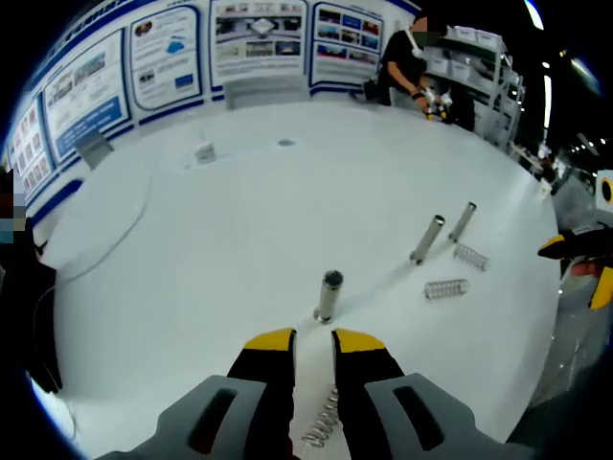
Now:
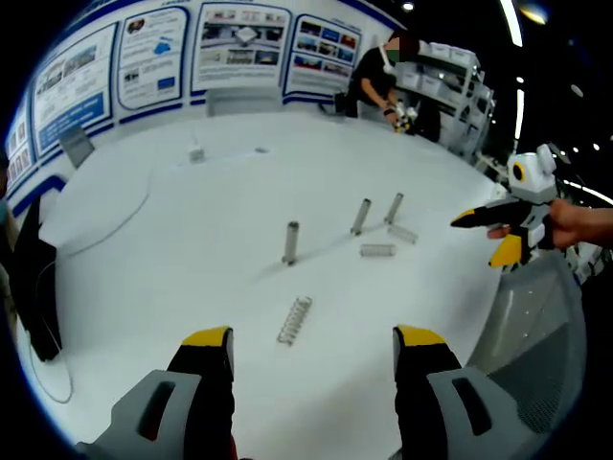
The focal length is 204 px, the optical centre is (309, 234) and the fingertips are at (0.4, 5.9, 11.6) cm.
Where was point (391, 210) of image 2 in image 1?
[458, 224]
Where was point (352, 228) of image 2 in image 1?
[413, 254]
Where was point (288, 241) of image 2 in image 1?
[322, 299]
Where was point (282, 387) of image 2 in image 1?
out of view
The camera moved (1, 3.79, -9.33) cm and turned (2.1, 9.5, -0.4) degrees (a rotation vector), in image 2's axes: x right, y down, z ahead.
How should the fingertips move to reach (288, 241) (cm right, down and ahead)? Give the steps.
Match in image 1: (322, 299)
Lens distortion: small
Corrected for the turn = (322, 299) rotated by (-2.1, -9.5, 0.4) degrees = (288, 308)
Disparity in y = 308 - 241 = 67 px
Pixels from centre = 308 - 234 = 74 px
Depth = (focal length * move down - pixels from centre * move ahead) / disparity = (204 * 3.79 - 74 * (-9.33)) / 67 = (773.16 - (-690.42)) / 67 = 1463.58 / 67 = 21.8 cm
Right of the camera = (x - centre x) * depth / focal length = (288 - 309) * 21.8 / 204 = -2.2 cm
Down from the camera = (y - centre y) * depth / focal length = (241 - 234) * 21.8 / 204 = 0.7 cm
From the fingertips = (right, down, depth) - fingertips = (-2.2, 0.7, 21.8) - (0.4, 5.9, 11.6) = (-2.6, -5.2, 10.2) cm
Between the fingers? no
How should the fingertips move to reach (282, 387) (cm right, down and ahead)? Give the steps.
Match in image 1: out of view, so can't triangulate
Estimated depth: about 13.6 cm
Right of the camera: about -2.4 cm
Down from the camera: about 13.0 cm
From the fingertips = (right, down, depth) - fingertips = (-2.4, 13.0, 13.6) - (0.4, 5.9, 11.6) = (-2.8, 7.1, 2.0) cm
Between the fingers? no
